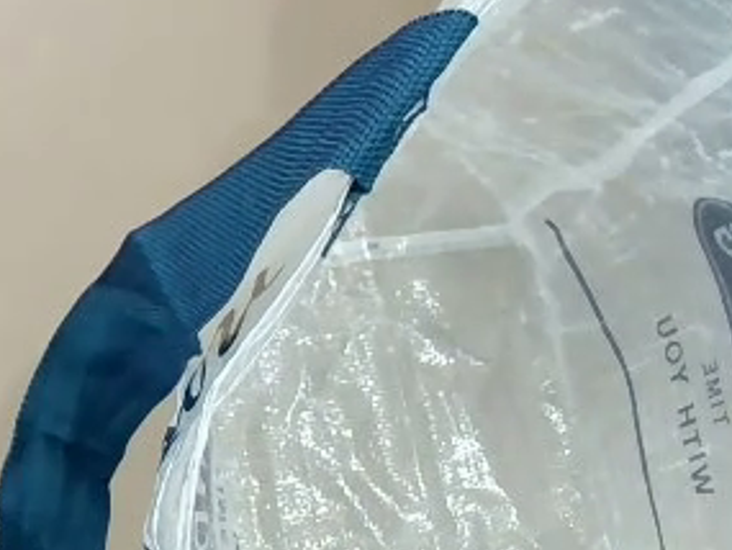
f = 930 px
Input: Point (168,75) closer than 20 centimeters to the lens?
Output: No.
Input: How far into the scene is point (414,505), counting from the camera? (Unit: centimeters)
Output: 38.5 centimeters.
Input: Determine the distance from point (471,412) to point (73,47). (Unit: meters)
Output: 0.246 meters.
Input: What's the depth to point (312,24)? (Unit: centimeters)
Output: 46.1 centimeters.
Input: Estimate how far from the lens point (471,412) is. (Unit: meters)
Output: 0.406 meters.
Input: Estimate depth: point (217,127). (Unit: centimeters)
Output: 42.2 centimeters.
